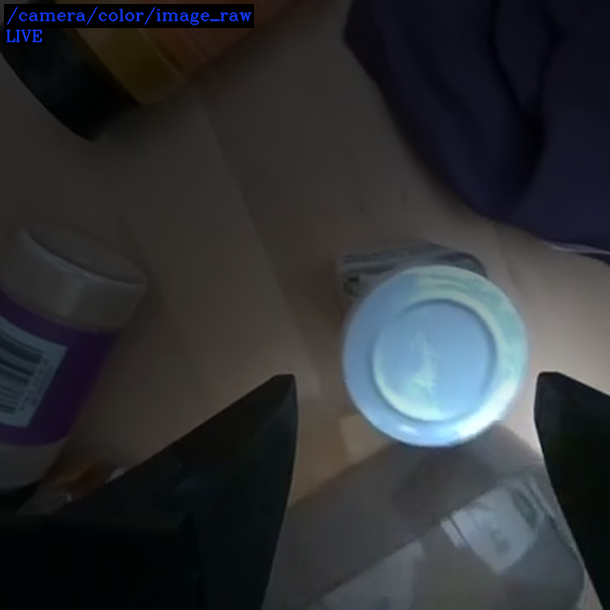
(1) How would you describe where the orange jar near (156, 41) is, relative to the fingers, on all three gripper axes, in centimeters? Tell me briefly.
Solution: 7.9cm to the left, 7.4cm up and 9.9cm forward.
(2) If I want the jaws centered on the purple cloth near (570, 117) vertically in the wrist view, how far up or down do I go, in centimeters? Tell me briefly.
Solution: It's 4.9cm up.
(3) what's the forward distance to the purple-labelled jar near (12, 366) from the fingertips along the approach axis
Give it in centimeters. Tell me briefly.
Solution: 6.9cm in the pointing direction.
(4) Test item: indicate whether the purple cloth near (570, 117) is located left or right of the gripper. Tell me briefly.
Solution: Should be right.
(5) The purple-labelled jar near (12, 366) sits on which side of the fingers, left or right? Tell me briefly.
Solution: It's left for the purple-labelled jar near (12, 366).
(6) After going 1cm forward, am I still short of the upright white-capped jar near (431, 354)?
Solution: Yep.
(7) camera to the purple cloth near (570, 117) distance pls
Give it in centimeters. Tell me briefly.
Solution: Somewhere near 20.6cm.
